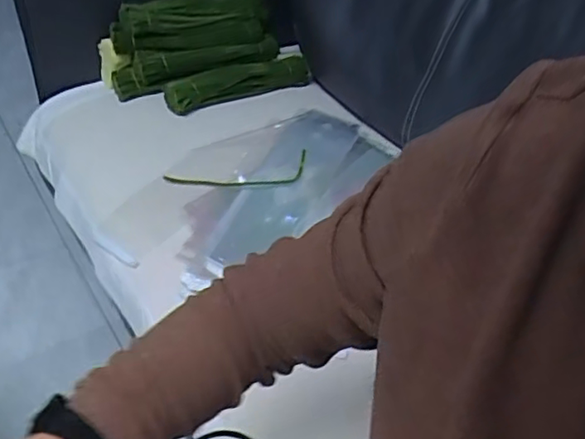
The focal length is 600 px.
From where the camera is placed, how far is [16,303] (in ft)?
4.290

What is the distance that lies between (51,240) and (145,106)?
1.517 feet

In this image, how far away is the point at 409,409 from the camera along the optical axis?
1.017 feet

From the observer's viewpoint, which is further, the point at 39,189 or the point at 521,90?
the point at 39,189

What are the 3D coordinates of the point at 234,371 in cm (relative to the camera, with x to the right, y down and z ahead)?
(-4.0, 10.5, 41.6)

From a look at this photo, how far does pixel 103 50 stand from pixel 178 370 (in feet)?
3.245

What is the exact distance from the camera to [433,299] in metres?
0.299

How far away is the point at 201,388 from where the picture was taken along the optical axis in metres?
0.401

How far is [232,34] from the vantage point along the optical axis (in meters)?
1.329

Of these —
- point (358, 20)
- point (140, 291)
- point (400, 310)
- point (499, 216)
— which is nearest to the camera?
point (499, 216)

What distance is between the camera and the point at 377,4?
1.103 m

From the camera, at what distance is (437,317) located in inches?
11.72

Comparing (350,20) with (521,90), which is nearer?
(521,90)

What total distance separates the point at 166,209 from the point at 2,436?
1.735 feet

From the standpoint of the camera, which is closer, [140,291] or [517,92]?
[517,92]

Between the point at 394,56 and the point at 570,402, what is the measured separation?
0.942 metres

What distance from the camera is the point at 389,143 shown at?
1.160m

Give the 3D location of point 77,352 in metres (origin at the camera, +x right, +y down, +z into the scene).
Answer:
(-0.451, 0.279, 1.260)

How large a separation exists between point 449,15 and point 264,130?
0.385 m

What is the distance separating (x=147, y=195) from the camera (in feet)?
3.313

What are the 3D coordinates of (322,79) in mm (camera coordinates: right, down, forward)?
(68, -314, 1350)

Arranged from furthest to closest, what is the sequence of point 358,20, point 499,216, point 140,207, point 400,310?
1. point 358,20
2. point 140,207
3. point 400,310
4. point 499,216

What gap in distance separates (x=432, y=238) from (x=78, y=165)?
0.993 meters
